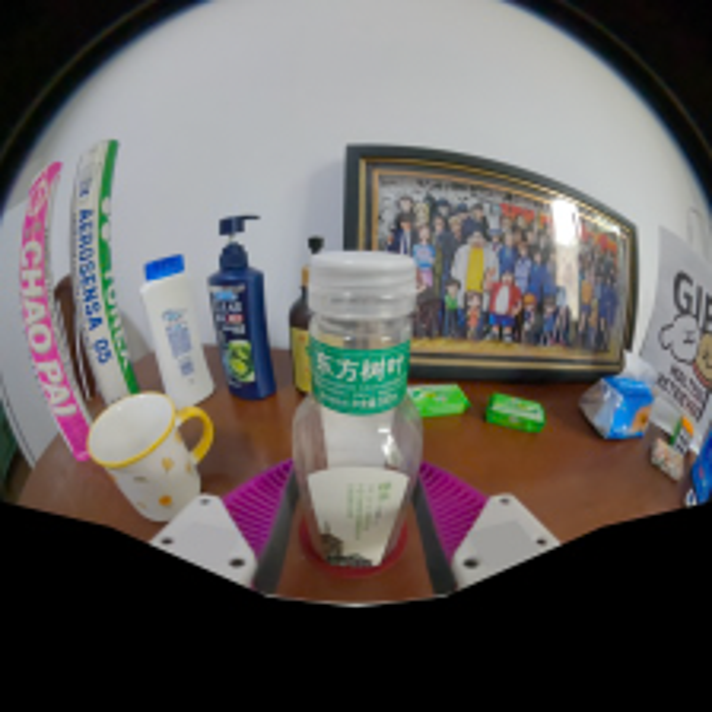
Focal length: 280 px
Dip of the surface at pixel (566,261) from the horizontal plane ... 81 degrees
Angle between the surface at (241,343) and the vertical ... 1 degree
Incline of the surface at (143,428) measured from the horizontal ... 52 degrees
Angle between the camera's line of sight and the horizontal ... 26 degrees
